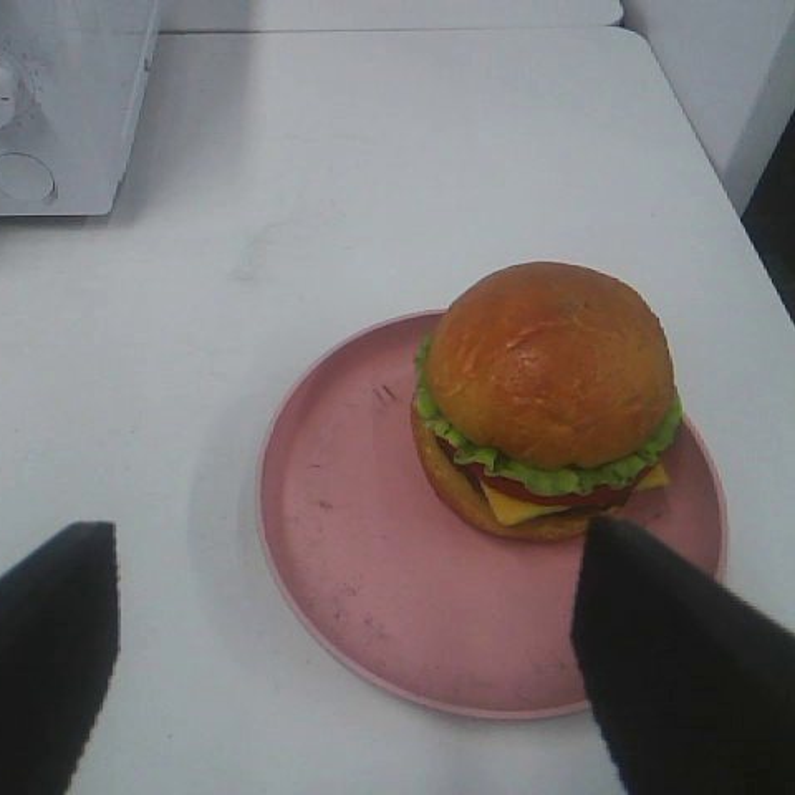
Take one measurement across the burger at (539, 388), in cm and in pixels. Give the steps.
Actual size ≈ 12.1 cm
Opposite edges: (513, 265), (571, 535)
Size in pixels = √((571 - 513)² + (535 - 265)²) = 276 px
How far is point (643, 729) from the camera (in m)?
0.10
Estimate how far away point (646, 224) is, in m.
0.54
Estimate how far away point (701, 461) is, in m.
0.37
